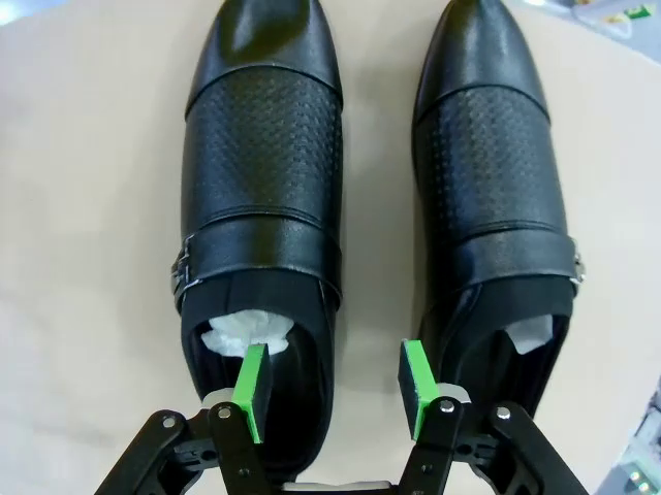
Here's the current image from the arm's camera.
> Need the farther of the point at (441,120) and the point at (522,295) from the camera.
point at (441,120)
> Depth of the point at (394,397) from the viewer in m?
0.263
> How much more depth does the point at (63,473) have than the point at (580,243) in m?
0.058
> From this vantage point, how far off is the point at (537,198) in m?
0.159
> How much distance separates the camera from the point at (103,215) in m?
0.217
> Measure how far the point at (103,215) and the point at (394,397) are from each other. [m]
0.242
